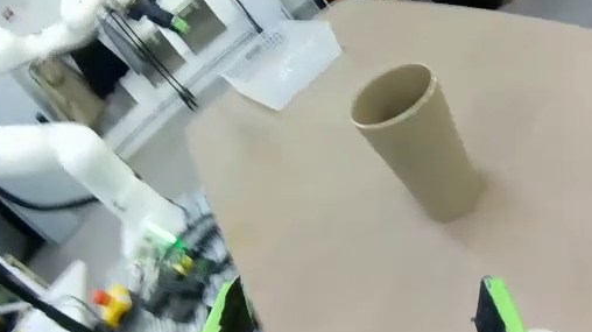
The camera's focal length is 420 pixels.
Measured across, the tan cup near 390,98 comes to 7.0 cm.
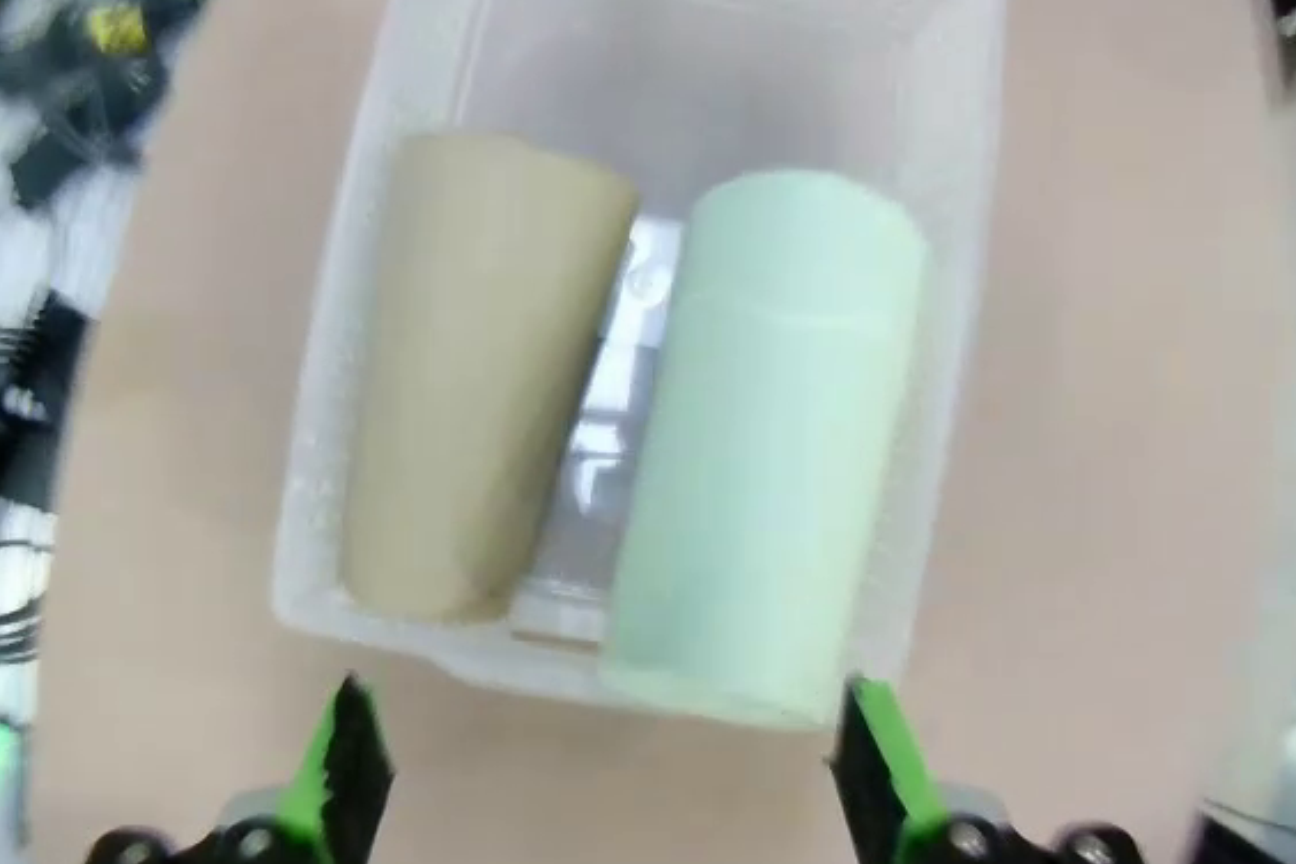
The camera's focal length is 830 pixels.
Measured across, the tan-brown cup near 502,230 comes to 7.0 cm.
